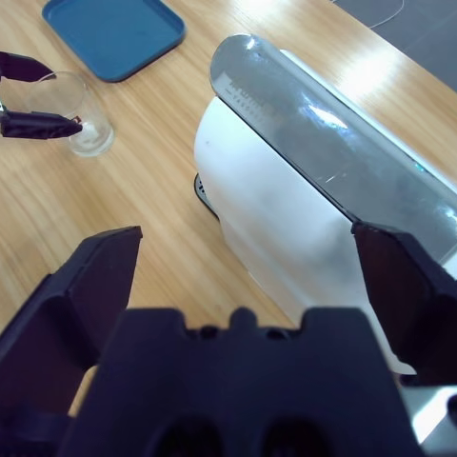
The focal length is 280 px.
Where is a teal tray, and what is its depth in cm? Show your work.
Position in the image: (115, 33)
Edge pixels: (63, 41), (182, 41)
Size in the image = 182 - 63 = 119 px
Real size ~ 19.9 cm
Depth = focal length * real size / size in the image = 280 * 19.9 / 119 = 46.8 cm
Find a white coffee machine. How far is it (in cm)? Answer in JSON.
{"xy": [310, 218], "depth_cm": 15.1}
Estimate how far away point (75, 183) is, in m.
0.389
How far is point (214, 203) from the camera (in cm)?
23.0
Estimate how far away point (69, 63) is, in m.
0.446
